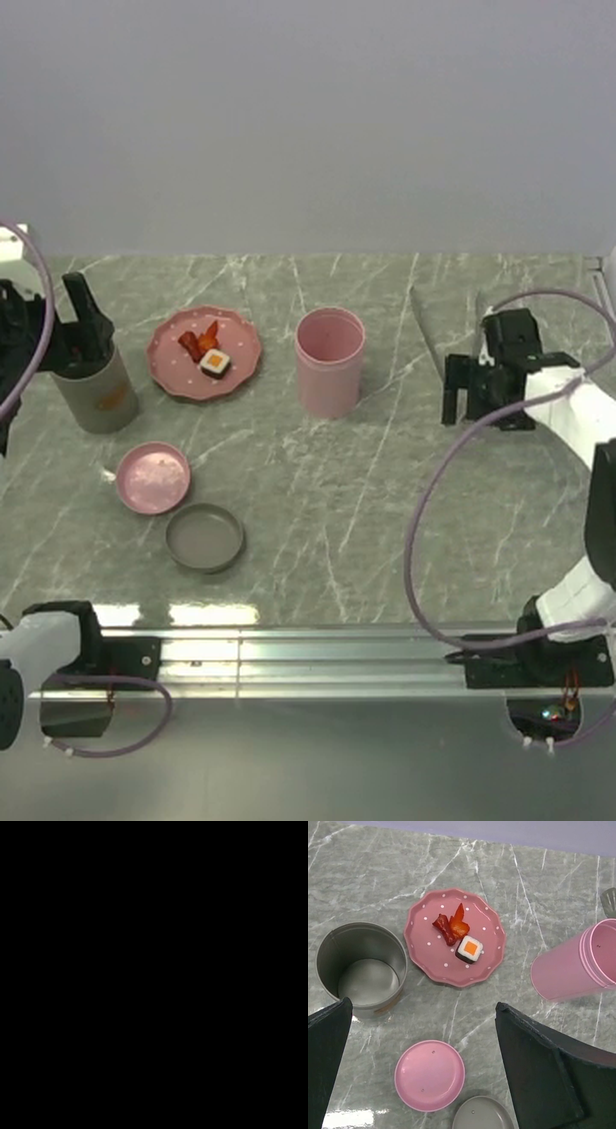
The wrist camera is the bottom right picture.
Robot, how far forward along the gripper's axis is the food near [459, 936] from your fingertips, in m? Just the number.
0.277
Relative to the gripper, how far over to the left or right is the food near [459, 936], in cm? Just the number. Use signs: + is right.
5.2
